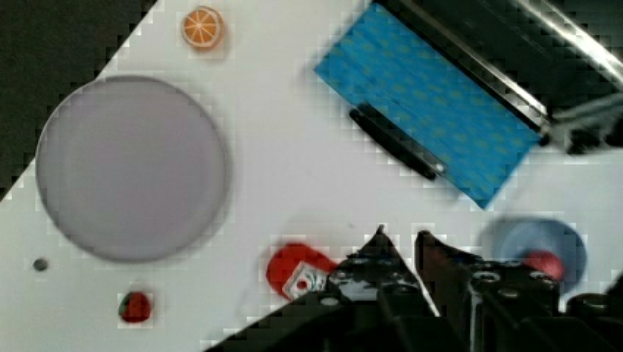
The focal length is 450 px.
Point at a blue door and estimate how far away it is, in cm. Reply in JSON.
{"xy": [432, 122], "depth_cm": 55.5}
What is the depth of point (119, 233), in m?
0.55
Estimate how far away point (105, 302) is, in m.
0.56
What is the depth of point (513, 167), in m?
0.56
